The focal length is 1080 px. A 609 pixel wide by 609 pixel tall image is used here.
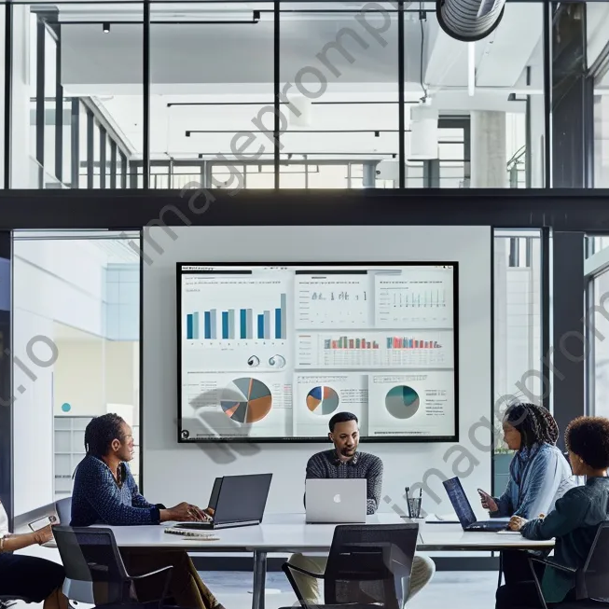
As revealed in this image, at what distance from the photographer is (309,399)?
28.5 ft

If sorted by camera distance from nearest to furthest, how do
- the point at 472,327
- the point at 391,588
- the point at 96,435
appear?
the point at 391,588 < the point at 96,435 < the point at 472,327

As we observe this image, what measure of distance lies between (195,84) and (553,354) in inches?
147

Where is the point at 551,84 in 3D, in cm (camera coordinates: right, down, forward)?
(206, -183, 902)

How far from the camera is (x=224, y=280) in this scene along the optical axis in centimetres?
878

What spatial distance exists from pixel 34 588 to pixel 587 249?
5712 mm

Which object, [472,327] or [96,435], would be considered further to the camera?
[472,327]

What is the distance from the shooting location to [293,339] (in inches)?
344

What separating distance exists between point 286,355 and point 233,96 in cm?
225

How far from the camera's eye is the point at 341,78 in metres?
9.11

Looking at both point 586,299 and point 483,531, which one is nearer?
point 483,531

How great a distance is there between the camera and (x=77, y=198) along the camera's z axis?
355 inches

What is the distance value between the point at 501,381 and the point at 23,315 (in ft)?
18.3

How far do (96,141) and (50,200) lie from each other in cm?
62

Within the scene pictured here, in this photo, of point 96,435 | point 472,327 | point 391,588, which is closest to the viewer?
point 391,588

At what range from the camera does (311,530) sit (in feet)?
17.4

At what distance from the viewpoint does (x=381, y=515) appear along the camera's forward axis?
19.7ft

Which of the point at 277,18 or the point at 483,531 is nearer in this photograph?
the point at 483,531

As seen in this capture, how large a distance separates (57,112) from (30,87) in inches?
12.9

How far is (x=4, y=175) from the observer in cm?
971

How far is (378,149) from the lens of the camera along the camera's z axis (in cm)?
894

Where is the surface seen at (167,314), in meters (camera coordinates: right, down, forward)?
(-1.12, 0.09, 8.80)

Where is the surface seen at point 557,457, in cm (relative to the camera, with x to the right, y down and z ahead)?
(131, 79, 553)
